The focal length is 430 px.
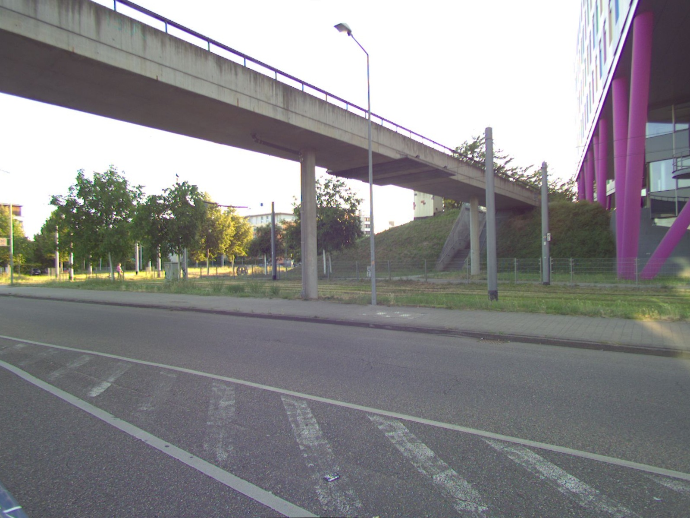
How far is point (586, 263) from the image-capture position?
102ft

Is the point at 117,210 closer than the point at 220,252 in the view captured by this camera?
Yes

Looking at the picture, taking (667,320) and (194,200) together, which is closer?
(667,320)

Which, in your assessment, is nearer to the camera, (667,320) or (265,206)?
(667,320)

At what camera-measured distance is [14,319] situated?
465 inches

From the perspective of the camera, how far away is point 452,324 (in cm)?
1041

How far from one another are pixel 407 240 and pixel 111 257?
88.9ft

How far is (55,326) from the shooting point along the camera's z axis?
10.3 m

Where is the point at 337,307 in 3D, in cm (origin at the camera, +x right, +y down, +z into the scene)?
(-25, 155, 1408)

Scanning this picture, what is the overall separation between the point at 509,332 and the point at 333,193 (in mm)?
26477

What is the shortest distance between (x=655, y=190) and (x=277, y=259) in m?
31.7

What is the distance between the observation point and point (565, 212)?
119ft

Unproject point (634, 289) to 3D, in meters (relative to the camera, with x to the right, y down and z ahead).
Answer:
(12.91, 1.34, 20.09)

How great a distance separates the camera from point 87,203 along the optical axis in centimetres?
2640

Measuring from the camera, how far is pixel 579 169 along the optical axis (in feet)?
175

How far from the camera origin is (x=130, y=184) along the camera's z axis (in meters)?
29.6

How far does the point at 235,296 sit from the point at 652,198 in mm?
34539

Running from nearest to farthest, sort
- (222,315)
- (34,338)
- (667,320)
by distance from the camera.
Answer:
1. (34,338)
2. (667,320)
3. (222,315)

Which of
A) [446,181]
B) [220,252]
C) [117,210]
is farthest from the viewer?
[220,252]

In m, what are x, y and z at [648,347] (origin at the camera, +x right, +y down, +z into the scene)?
(5.18, 1.47, 7.71)

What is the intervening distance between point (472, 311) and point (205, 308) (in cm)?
869

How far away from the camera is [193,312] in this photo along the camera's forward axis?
46.6ft

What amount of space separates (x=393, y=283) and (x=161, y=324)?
18130 mm
